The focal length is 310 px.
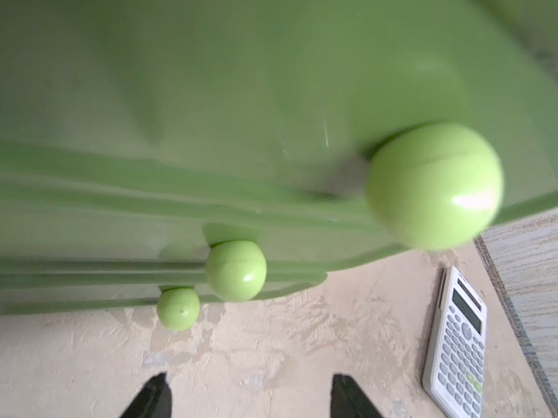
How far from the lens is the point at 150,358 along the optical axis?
0.612 feet

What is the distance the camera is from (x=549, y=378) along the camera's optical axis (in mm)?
515

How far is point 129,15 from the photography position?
3.9 cm

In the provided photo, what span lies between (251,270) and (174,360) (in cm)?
12.2

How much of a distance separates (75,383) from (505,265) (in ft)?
2.07

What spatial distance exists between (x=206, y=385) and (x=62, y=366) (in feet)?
0.28

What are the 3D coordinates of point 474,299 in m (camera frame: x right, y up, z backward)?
(0.253, -0.111, -0.426)

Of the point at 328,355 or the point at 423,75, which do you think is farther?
the point at 328,355

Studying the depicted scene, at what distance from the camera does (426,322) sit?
36.8cm

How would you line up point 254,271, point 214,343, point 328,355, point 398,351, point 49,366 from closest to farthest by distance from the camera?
point 254,271
point 49,366
point 214,343
point 328,355
point 398,351

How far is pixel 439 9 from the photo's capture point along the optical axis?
43 mm

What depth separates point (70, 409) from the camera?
155mm

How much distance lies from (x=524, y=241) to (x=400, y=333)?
34.3 centimetres

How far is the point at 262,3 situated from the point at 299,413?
0.843ft

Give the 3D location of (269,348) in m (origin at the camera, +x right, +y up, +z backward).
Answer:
(-0.009, -0.101, -0.238)

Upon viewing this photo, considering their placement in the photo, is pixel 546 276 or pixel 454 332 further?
pixel 546 276

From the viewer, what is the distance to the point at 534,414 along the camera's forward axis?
43.6 centimetres

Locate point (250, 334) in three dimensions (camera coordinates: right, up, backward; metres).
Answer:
(-0.023, -0.089, -0.232)

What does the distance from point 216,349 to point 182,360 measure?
0.03 meters

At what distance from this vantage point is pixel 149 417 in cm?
7.2

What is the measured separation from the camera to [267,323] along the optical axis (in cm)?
24.4

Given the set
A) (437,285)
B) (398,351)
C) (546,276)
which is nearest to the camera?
(398,351)

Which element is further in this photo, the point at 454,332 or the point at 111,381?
the point at 454,332
